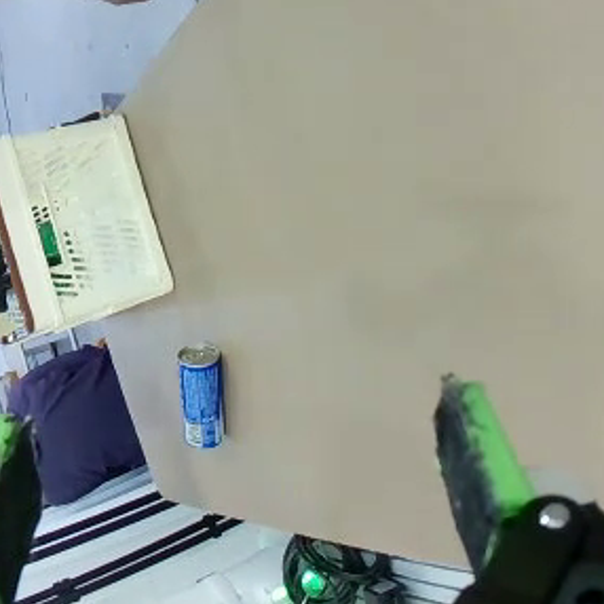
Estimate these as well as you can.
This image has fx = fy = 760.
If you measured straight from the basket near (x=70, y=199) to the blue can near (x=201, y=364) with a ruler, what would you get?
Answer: 27 cm
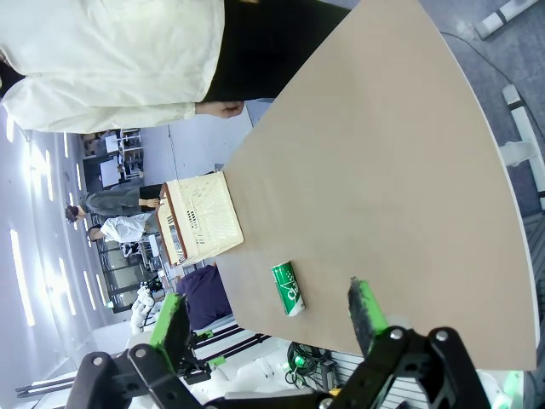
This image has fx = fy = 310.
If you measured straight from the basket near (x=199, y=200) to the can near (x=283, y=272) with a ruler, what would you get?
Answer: 39 cm
